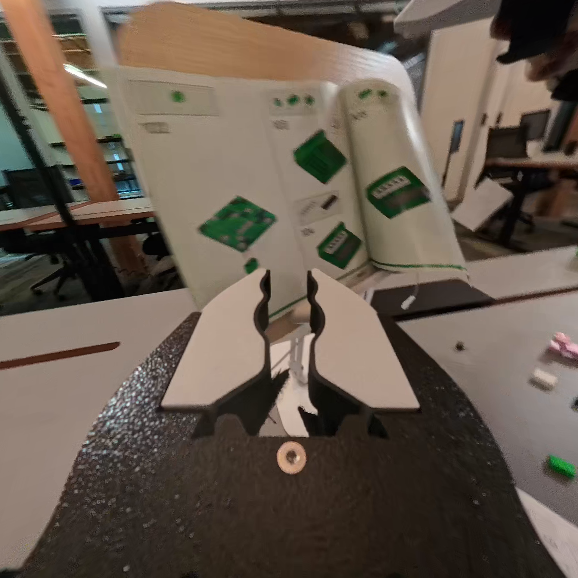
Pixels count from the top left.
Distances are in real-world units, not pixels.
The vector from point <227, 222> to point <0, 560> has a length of 0.30m.
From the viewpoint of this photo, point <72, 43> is 2.67m away.
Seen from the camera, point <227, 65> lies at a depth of 0.17m.
